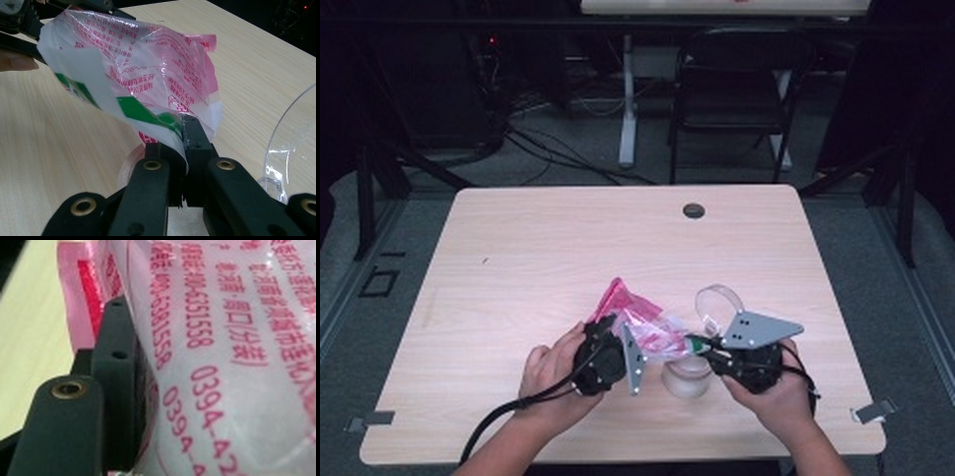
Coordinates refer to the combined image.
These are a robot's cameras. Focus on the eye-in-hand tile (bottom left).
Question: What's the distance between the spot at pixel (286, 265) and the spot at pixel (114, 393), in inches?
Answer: 1.9 in

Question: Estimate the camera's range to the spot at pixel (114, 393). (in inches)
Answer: 3.5 in

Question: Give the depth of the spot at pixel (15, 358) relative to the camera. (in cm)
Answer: 43.0 cm

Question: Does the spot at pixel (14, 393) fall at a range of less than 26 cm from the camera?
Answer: nope

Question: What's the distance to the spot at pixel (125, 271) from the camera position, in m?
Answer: 0.107 m

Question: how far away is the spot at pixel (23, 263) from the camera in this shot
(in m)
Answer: 0.487 m

